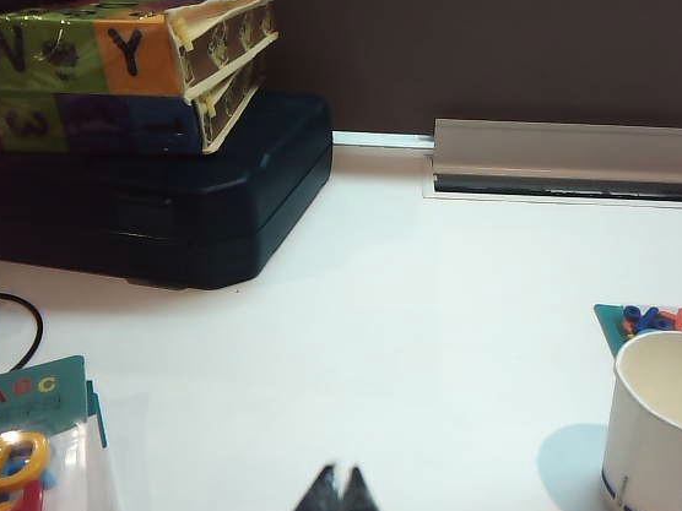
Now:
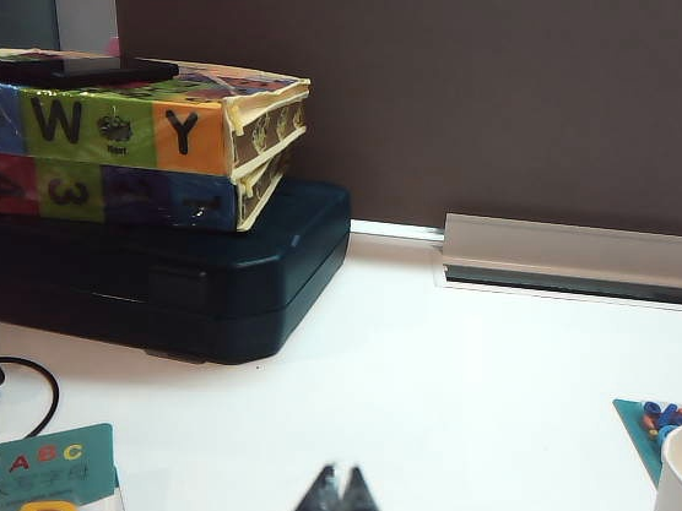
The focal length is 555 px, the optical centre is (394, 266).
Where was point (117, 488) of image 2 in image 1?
[92, 416]
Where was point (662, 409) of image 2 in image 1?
[643, 313]
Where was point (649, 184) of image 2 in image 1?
[652, 73]
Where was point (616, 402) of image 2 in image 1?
[597, 307]
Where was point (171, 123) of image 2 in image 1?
[115, 42]
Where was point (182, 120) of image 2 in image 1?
[126, 39]
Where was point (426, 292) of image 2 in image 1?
[413, 204]
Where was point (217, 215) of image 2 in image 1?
[181, 137]
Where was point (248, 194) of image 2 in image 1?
[210, 113]
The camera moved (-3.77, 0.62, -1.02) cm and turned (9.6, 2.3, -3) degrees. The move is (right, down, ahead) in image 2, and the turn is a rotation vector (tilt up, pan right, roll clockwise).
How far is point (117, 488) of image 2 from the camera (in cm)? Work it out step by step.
Same point in image 1: (92, 416)
Lens distortion: small
Without the rotation = (92, 416) rotated by (-9.6, -2.3, 3) degrees = (32, 508)
Parallax in x = 32 − 117 = -85 px
Pixels from centre = 32 − 394 = -362 px
Depth = (focal length × move right − pixels from centre × move ahead) ÷ parallax = (555 × (-3.77) − (-362) × (-1.02)) ÷ (-85) = (-2092.35 − 369.24) ÷ (-85) = -2461.59 ÷ (-85) = 29.0 cm
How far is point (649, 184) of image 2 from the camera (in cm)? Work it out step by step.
Same point in image 1: (652, 73)
Lens distortion: small
Without the rotation = (652, 73) rotated by (-9.6, -2.3, 3) degrees = (623, 187)
Parallax in x = 623 − 649 = -26 px
Pixels from centre = 623 − 394 = 229 px
Depth = (focal length × move right − pixels from centre × move ahead) ÷ parallax = (555 × (-3.77) − 229 × (-1.02)) ÷ (-26) = (-2092.35 − (-233.58)) ÷ (-26) = -1858.77 ÷ (-26) = 71.5 cm
